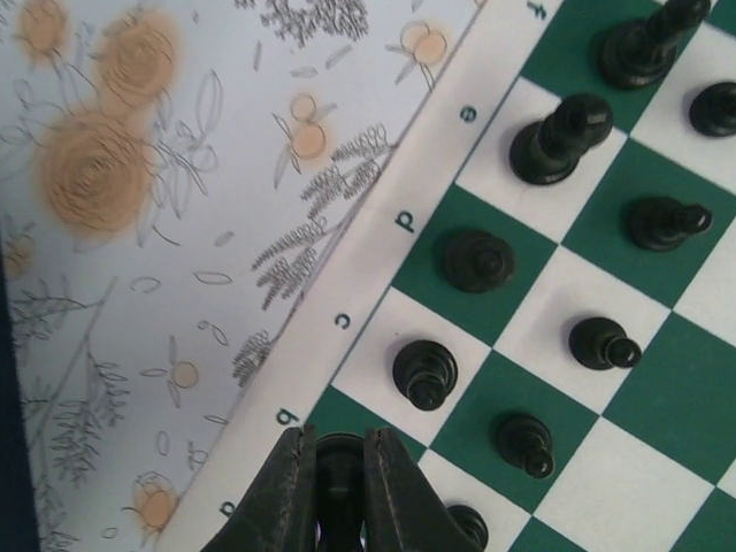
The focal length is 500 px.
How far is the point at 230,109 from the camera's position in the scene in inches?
6.39

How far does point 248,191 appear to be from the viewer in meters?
0.162

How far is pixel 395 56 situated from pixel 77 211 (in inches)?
4.75

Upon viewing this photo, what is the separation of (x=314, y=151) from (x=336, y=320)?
55 millimetres

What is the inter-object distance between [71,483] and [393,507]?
6.31 inches

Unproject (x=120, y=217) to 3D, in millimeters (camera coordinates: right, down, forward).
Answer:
(-86, -20, 166)

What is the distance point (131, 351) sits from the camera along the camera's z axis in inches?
6.57

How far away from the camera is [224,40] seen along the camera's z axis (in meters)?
0.162

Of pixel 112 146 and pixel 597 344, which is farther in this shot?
pixel 112 146

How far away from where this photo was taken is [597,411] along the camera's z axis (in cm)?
15.4

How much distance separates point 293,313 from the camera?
0.162 metres

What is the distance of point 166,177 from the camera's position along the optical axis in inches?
6.48

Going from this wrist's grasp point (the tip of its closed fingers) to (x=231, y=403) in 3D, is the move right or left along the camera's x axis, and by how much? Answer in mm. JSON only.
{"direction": "left", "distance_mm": 40}

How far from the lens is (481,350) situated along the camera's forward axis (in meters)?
0.156

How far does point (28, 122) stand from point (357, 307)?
136 mm

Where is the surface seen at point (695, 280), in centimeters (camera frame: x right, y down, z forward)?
(9.4, 0.1, 15.1)

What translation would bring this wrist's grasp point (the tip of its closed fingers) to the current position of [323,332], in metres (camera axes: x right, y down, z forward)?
(-0.009, -0.016, 0.065)

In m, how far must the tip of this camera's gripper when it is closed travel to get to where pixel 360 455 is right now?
0.006

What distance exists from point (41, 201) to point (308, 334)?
10.8 centimetres

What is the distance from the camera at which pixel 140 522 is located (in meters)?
0.168

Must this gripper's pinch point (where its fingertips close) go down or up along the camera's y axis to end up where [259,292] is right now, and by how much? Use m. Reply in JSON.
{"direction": "up", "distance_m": 0.029}

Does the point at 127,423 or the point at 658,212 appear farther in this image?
the point at 127,423

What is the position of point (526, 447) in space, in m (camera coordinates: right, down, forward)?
(0.044, 0.048, 0.142)

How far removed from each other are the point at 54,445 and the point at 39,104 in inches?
4.84
